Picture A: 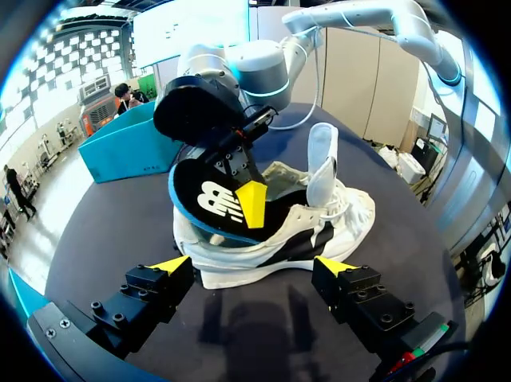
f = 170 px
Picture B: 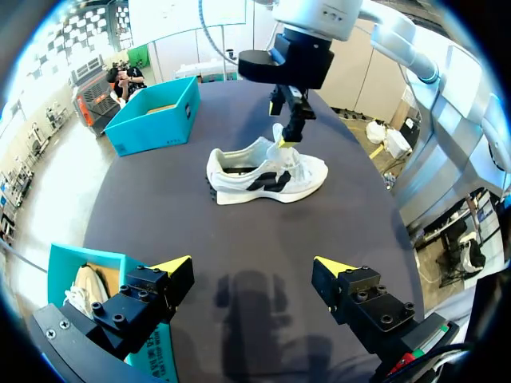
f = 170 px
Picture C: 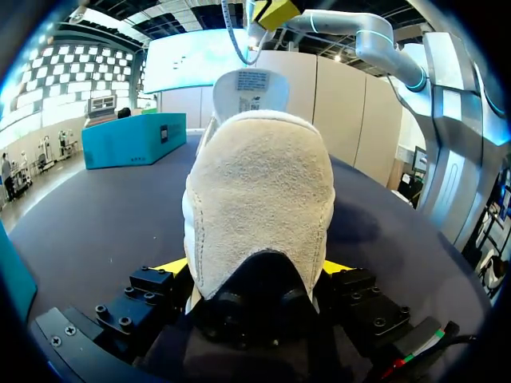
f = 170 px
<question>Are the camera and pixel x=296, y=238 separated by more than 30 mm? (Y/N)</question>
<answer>Y</answer>
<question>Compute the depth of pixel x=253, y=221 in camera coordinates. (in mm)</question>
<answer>61</answer>
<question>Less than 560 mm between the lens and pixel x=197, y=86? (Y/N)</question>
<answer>N</answer>
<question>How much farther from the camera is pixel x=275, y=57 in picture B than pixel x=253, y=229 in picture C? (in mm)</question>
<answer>101</answer>
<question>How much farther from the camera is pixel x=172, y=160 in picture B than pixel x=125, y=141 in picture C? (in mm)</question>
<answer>124</answer>
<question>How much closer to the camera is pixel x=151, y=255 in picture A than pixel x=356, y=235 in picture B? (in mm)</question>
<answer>125</answer>
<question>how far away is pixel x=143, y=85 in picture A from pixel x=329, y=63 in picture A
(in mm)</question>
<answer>4546</answer>
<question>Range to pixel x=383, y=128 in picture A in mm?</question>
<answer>1916</answer>
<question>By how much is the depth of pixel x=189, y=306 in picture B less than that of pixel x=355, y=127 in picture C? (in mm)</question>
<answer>1737</answer>
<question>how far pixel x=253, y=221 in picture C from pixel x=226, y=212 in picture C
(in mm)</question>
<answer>10</answer>
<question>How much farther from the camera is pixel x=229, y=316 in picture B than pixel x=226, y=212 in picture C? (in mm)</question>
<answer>190</answer>
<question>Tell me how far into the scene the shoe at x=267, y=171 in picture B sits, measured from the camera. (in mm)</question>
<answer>336</answer>
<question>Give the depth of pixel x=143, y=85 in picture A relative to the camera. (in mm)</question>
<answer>3152</answer>
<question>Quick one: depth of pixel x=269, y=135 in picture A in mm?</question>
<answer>507</answer>
